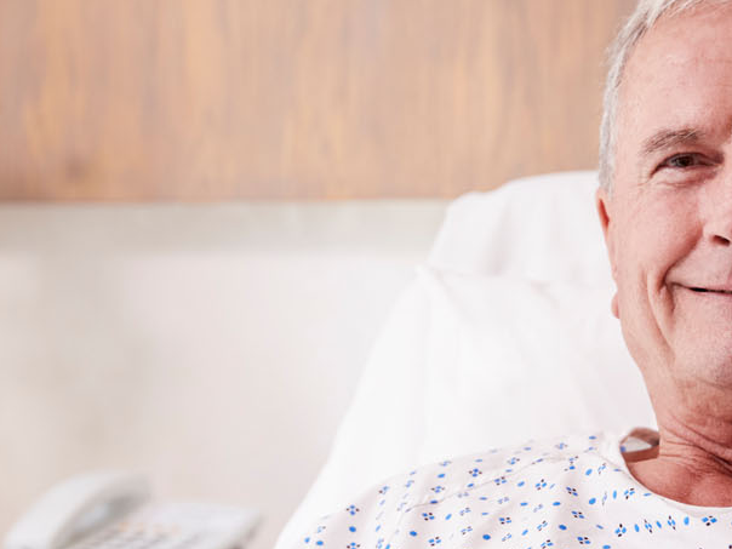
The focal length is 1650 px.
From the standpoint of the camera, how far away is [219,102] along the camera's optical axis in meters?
2.00

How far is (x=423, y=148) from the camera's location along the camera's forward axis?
1897 millimetres

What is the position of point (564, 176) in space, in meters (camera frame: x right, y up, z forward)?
(0.20, 0.10, 1.64)

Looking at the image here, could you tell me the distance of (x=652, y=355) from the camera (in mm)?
1222

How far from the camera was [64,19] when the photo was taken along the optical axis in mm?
2084

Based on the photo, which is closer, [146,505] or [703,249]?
[703,249]

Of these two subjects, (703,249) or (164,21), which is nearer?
(703,249)

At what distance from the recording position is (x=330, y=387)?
1.95 meters

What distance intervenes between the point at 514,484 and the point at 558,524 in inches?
3.4

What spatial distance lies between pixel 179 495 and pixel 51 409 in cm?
21

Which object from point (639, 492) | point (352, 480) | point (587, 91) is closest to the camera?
point (639, 492)

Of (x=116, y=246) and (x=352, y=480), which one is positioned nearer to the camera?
(x=352, y=480)

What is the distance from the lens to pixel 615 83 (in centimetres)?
127

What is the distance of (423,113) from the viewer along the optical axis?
1898 millimetres

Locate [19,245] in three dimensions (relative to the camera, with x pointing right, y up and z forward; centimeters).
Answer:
(-44, 4, 214)

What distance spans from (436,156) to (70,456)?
618 mm

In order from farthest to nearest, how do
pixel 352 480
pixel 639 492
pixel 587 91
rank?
pixel 587 91 > pixel 352 480 > pixel 639 492

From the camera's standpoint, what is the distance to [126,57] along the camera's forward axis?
6.72 ft

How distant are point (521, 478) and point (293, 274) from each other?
803 millimetres

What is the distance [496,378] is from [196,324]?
0.71 m

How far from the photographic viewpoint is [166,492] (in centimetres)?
204

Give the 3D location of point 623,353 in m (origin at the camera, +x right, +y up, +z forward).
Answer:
(0.22, -0.07, 1.37)

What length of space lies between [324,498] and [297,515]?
0.03m
